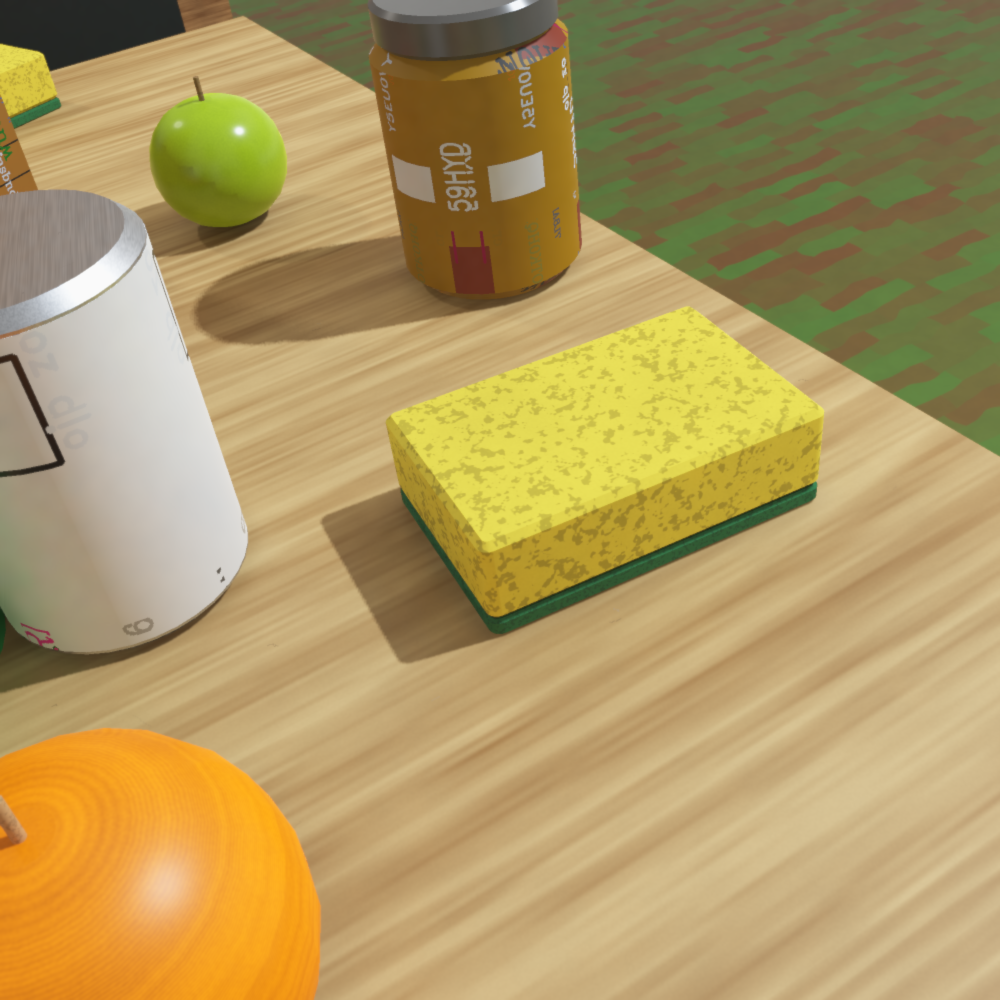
Check: the spot at (155, 451) nearer than 700 mm to camera? Format: JSON
Answer:
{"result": true}
Check: the sponge seen at (602, 463) nearer than 600 mm to camera? Format: JSON
Answer:
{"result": true}
Check: the can seen at (102, 436) nearer than 500 mm to camera? Format: JSON
Answer:
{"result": true}
Check: the jar seen at (478, 141) nearer than 800 mm to camera? Format: JSON
Answer:
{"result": true}
